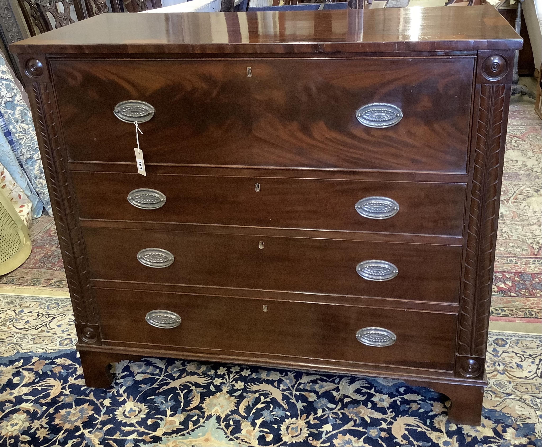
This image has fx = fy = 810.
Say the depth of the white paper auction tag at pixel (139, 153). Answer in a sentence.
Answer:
It's 6.6 ft away.
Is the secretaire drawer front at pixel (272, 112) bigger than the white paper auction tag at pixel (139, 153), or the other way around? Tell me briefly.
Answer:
Larger one: the secretaire drawer front.
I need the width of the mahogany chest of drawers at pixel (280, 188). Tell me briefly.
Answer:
Just about 3.7 ft.
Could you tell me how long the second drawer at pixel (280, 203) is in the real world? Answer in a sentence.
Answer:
I'd say 3.1 ft.
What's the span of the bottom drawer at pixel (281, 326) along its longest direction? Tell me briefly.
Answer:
Maybe 3.1 ft.
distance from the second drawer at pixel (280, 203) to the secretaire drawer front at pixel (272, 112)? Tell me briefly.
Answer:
Estimated: 0.8 ft.
